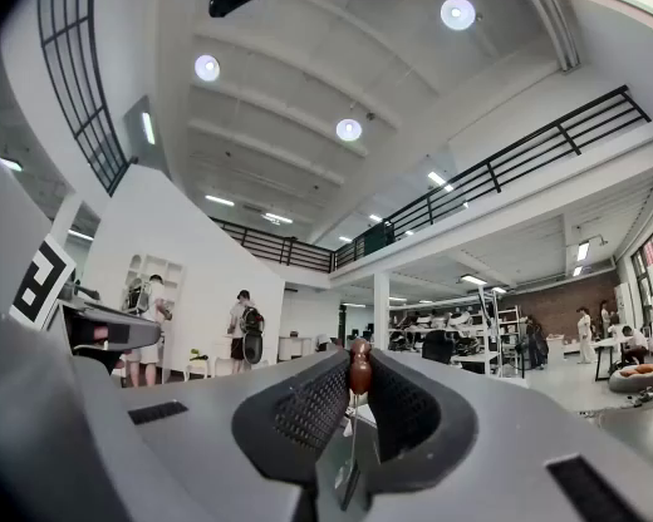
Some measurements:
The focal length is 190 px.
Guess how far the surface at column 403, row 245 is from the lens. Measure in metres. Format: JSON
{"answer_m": 5.040}
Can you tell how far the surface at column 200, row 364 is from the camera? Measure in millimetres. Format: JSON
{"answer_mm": 4052}
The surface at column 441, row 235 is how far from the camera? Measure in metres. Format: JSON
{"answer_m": 4.034}
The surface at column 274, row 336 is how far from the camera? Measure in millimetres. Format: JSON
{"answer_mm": 5498}
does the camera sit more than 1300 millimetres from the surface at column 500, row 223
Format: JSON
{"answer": true}
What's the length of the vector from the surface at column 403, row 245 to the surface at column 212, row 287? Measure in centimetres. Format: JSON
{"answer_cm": 516.9}
